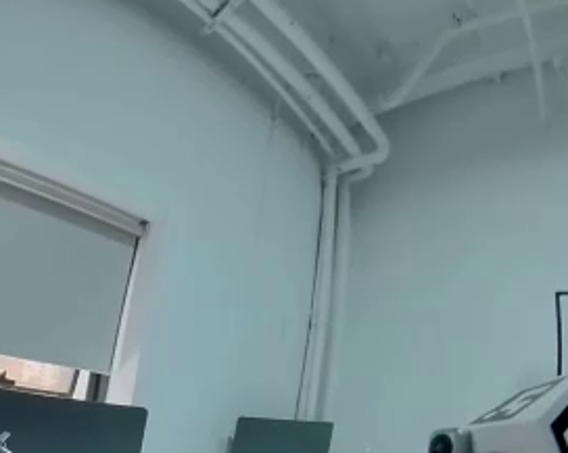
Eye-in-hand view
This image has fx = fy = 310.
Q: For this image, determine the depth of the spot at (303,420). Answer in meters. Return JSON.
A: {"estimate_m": 1.403}
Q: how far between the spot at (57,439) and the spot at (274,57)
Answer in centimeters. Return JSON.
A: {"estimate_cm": 194.6}
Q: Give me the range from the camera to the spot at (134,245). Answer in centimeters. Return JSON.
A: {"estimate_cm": 126.7}
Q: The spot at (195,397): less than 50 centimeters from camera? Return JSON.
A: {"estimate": false}
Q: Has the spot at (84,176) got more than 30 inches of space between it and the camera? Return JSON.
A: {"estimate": true}
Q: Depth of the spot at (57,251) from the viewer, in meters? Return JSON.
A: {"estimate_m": 0.995}
